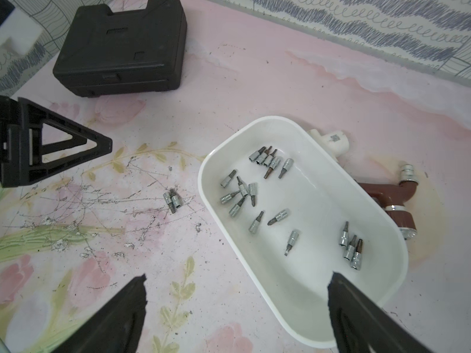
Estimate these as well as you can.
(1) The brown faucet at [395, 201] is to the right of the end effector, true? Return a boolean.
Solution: True
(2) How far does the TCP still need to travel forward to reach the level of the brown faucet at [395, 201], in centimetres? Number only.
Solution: 16.3
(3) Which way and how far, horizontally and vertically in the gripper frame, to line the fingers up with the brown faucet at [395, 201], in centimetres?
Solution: 21.7 to the right / 6.6 down
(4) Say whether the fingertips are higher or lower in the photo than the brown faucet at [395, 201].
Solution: Lower
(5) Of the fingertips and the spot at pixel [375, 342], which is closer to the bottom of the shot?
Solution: The spot at pixel [375, 342]
